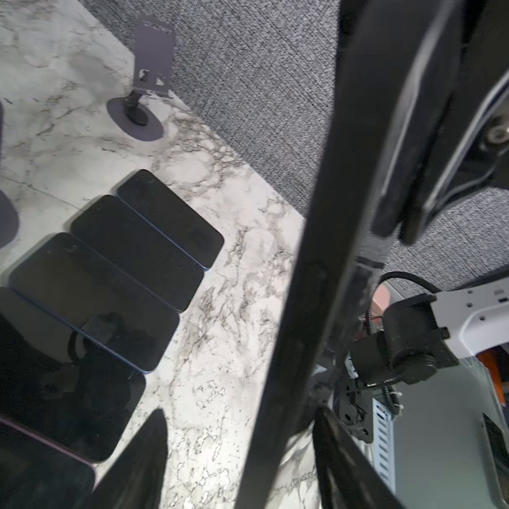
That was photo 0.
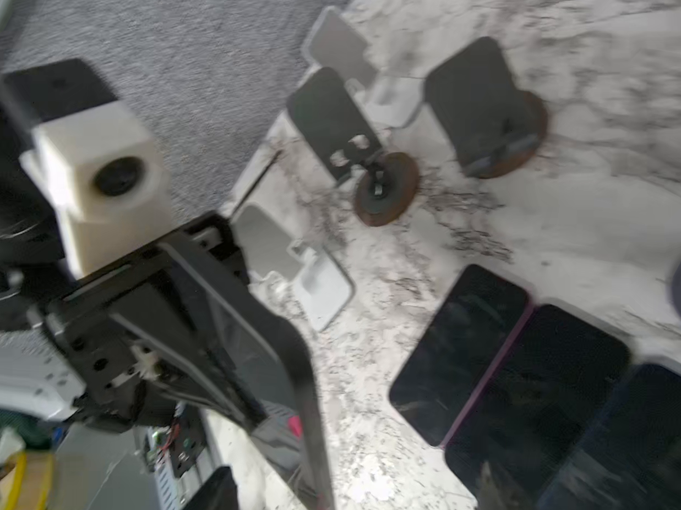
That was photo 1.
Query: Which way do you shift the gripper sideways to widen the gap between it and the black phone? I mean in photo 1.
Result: Left.
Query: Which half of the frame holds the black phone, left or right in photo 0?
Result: Left.
